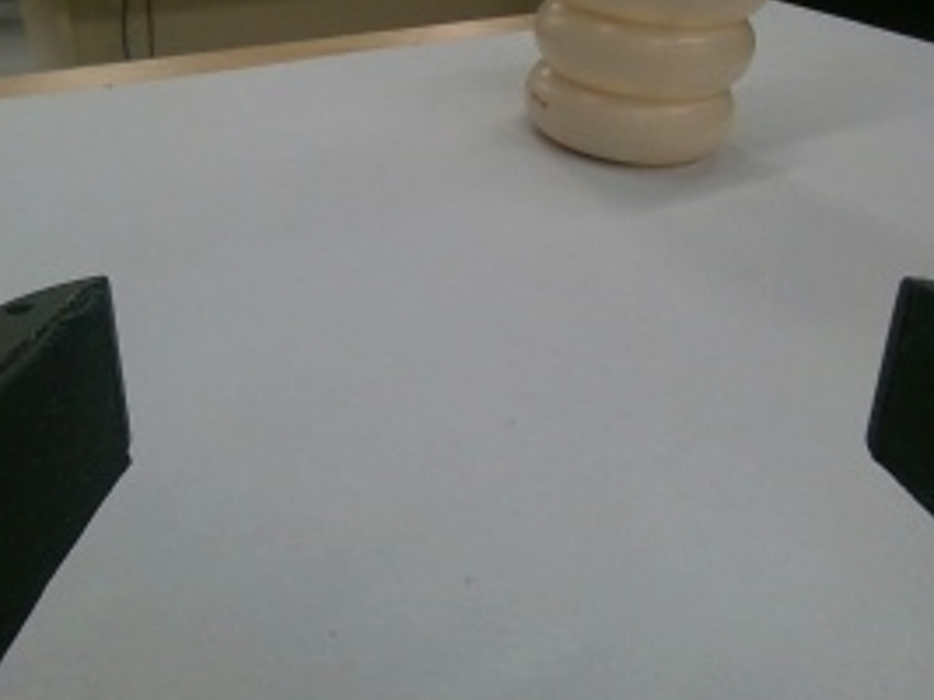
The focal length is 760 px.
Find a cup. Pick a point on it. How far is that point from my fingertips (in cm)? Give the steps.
Where the fingertips would meet: at (484, 304), depth: about 11.2 cm
Cup: at (645, 40), depth: about 32.8 cm
Ahead = object depth - fingertip depth = 32.8 - 11.2 = 21.6 cm
Right of the fingertips: about 8.9 cm
Down from the fingertips: about -11.1 cm
Distance = sqrt(ahead^2 + right^2 + down^2) = sqrt(21.6^2 + 8.9^2 + (-11.1)^2) = 25.9 cm
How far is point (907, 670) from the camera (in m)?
0.16
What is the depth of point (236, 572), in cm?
16.9
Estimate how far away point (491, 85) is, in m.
0.45
